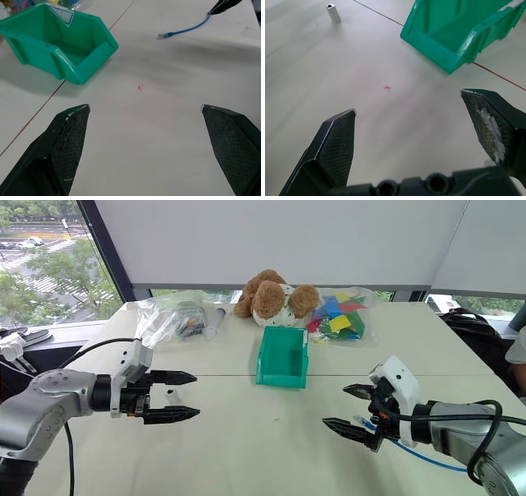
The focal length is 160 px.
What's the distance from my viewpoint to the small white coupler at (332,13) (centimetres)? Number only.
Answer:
35.8
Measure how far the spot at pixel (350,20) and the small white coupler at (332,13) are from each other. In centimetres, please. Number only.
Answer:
4.0
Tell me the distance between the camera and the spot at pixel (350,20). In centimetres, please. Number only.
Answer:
36.5
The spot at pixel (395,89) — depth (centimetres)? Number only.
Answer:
25.1
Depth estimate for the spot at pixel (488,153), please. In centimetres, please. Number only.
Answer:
7.6
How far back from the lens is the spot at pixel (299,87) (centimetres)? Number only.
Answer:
27.3
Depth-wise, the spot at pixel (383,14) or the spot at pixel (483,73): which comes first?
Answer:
spot at pixel (483,73)
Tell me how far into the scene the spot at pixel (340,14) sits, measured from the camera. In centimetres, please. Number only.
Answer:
37.9
